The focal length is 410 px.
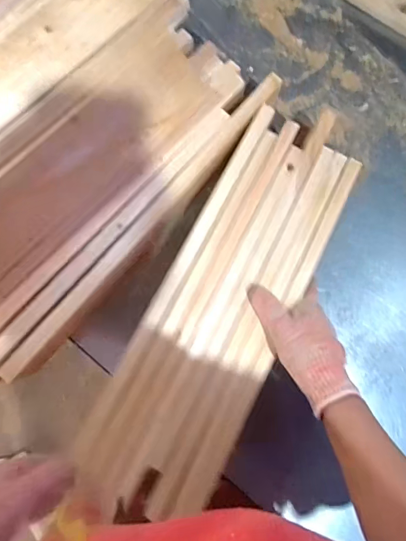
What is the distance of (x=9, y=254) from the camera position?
49.4 centimetres

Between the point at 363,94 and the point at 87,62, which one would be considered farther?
the point at 363,94

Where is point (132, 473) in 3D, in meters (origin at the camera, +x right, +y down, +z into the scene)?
(-0.075, 0.224, 0.478)

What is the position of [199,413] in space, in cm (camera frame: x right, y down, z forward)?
(-0.1, 16.6, 49.2)

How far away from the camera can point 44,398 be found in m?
1.295

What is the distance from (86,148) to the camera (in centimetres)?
48.1

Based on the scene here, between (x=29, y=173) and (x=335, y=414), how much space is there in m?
0.420

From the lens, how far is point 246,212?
0.508m

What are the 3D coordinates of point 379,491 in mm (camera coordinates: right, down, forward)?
(166, 204, 378)

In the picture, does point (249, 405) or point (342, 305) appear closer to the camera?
point (249, 405)

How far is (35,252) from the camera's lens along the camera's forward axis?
50.3 cm

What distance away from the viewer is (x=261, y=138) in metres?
0.516

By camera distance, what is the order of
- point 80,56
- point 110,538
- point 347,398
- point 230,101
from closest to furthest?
point 110,538, point 347,398, point 80,56, point 230,101

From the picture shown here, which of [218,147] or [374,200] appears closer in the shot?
[218,147]

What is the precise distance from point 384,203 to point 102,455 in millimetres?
505

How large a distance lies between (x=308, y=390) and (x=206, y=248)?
0.663ft

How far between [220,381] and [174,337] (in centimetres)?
7.5

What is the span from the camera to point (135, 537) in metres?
0.271

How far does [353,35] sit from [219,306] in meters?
0.491

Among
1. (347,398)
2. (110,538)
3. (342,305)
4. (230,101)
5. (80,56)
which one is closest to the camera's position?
(110,538)

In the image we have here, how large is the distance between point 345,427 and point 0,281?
0.415m

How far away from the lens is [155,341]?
1.614ft

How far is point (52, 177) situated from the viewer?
0.479 metres
